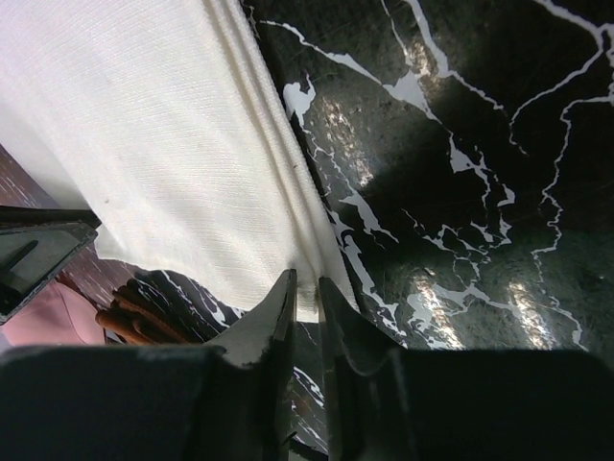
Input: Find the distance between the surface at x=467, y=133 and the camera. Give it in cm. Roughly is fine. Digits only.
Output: 8
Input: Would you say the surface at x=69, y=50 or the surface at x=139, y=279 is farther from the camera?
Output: surface at x=139, y=279
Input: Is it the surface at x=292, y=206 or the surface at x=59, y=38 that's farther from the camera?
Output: surface at x=59, y=38
